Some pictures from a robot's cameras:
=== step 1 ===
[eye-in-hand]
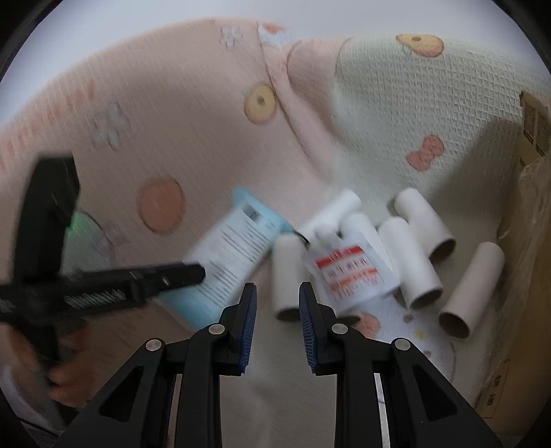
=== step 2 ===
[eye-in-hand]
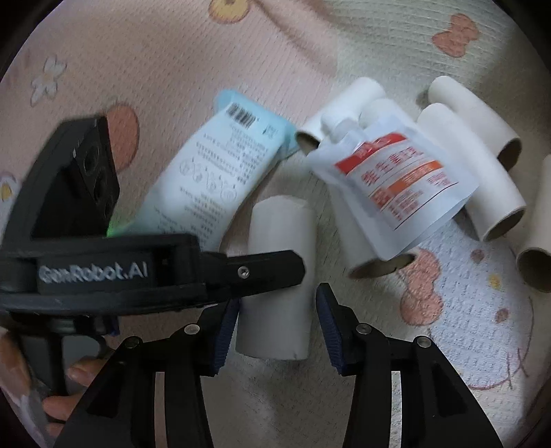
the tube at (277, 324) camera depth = 3.9in
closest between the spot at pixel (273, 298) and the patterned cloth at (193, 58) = the spot at pixel (273, 298)
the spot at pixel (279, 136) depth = 6.6in
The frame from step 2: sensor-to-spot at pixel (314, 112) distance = 8.3in
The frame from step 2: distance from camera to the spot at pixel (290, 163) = 7.3in
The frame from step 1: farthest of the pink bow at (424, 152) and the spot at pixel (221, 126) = the spot at pixel (221, 126)
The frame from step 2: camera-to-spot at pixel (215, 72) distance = 6.9in
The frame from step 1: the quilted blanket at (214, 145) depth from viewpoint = 10.9in
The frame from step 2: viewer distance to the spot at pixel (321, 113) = 6.6in
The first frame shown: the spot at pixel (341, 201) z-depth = 10.7in
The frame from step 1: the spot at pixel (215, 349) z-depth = 2.8in
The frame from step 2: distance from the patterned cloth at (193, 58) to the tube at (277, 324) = 10.1in
